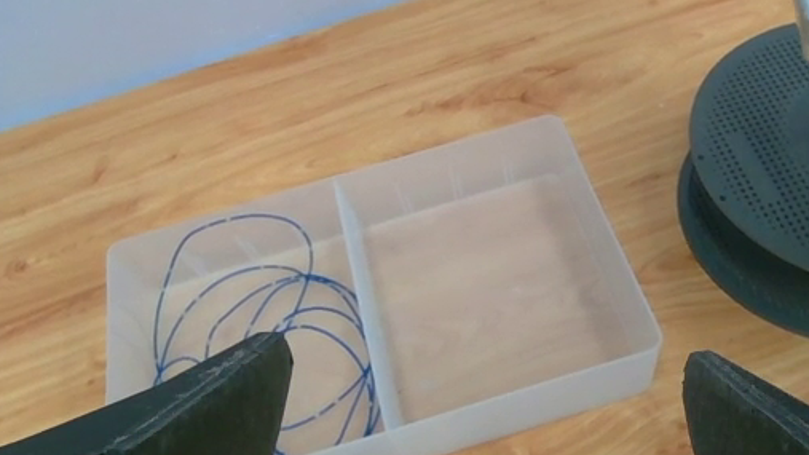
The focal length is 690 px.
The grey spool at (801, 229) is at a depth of 35.6 centimetres.
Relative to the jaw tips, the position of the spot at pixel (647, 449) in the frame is lower.
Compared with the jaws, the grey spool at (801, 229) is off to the right.
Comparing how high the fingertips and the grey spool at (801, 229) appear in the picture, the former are lower.
